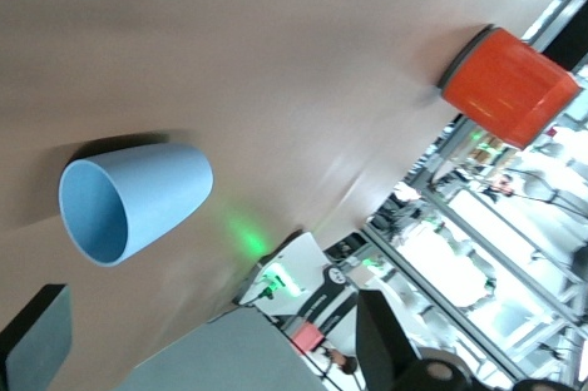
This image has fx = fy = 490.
1. Which is farther from the spot the photo was taken from, the cup at [134, 199] or the orange can at [505, 85]? Format: JSON
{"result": "orange can"}
2. Please work out how wide the cup at [134, 199] is. In millimetres, please. Format: JSON
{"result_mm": 75}
3. how long the cup at [134, 199] in real life
In millimetres, please. Format: JSON
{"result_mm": 122}
